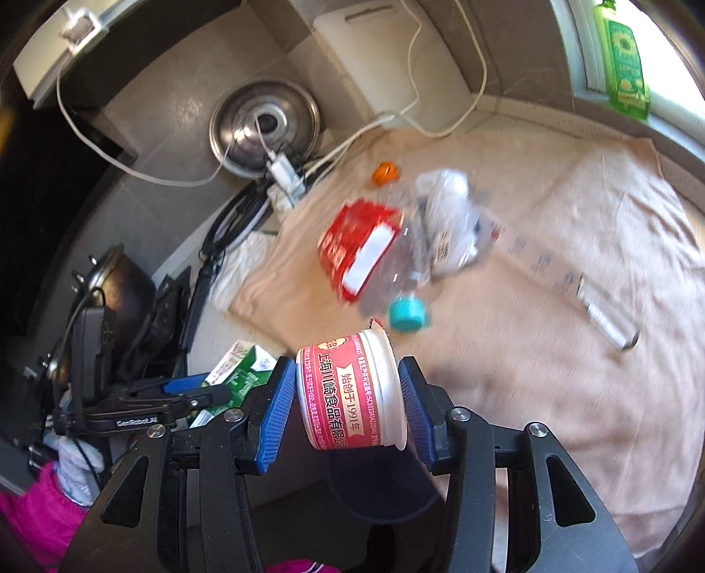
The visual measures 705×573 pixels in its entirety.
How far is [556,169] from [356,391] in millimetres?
394

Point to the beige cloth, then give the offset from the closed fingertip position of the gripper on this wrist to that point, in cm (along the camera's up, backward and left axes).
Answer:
[551, 353], offset (-1.2, -3.2, -15.6)

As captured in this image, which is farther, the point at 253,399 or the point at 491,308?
the point at 491,308

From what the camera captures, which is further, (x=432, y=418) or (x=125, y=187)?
(x=125, y=187)

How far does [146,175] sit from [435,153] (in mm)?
716

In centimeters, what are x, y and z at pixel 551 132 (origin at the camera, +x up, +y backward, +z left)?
(31.2, -35.1, -40.5)

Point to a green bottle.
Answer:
(624, 62)

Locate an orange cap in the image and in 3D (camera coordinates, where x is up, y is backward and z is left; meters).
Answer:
[384,173], at (0.189, -0.406, -0.060)

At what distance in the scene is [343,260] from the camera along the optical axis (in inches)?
9.32

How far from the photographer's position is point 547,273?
0.20 metres

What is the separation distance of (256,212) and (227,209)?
196 mm

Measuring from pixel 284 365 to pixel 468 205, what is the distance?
245 mm

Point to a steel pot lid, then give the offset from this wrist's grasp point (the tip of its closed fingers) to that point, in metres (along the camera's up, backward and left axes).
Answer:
(265, 126), offset (0.451, -0.440, 0.209)

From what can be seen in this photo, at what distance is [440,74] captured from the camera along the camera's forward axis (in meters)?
0.44

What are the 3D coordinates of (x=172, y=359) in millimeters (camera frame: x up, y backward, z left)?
(-126, -410, 322)

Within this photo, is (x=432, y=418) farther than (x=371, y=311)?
No

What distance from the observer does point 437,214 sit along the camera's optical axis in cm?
27.4

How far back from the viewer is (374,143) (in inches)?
19.87

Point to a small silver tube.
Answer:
[610, 324]

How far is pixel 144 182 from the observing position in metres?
0.54

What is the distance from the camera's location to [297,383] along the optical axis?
109 millimetres

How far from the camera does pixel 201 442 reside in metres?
0.06

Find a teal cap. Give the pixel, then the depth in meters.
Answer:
[408,314], 0.224 meters
